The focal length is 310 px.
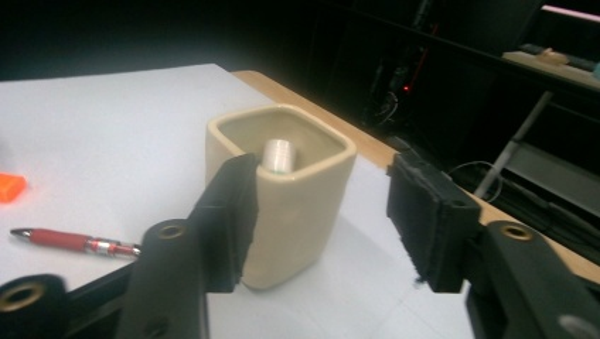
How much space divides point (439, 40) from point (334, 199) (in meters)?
0.943

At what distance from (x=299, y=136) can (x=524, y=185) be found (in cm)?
188.1

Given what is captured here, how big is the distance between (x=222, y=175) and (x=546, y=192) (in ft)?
6.690

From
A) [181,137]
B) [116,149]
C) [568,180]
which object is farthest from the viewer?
[568,180]

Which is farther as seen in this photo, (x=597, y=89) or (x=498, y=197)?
(x=498, y=197)

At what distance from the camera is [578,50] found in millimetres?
1151

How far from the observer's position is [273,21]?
1286 mm

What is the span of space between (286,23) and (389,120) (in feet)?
2.864

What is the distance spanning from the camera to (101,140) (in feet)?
1.106

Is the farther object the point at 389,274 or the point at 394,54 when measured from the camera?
the point at 394,54

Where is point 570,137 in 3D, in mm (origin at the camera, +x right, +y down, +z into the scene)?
(1088, -127, 1223)

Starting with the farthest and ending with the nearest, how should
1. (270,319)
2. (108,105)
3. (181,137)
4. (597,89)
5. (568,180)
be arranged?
(568,180)
(597,89)
(108,105)
(181,137)
(270,319)

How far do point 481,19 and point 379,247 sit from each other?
156.6 cm

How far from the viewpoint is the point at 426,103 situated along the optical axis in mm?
1734

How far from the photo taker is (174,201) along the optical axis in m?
0.284

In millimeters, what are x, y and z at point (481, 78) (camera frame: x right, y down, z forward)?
(829, -414, 1389)

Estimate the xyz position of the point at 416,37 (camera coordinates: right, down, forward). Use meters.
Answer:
(0.380, -0.428, 0.991)

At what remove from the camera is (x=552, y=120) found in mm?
1239

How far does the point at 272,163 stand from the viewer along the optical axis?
0.224 m

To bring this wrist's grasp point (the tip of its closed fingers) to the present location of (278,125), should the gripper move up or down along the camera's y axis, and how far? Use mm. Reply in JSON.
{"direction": "up", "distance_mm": 41}

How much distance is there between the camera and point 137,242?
241 millimetres

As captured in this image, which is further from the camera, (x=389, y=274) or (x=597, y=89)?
(x=597, y=89)

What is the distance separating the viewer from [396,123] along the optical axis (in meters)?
1.930

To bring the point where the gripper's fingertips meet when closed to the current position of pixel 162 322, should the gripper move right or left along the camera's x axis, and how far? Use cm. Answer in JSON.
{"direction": "left", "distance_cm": 3.0}

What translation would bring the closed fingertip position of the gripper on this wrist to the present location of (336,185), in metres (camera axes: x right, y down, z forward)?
(0.015, 0.004, 0.085)

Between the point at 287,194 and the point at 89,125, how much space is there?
312 millimetres

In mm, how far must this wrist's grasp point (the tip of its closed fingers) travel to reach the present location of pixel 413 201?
34
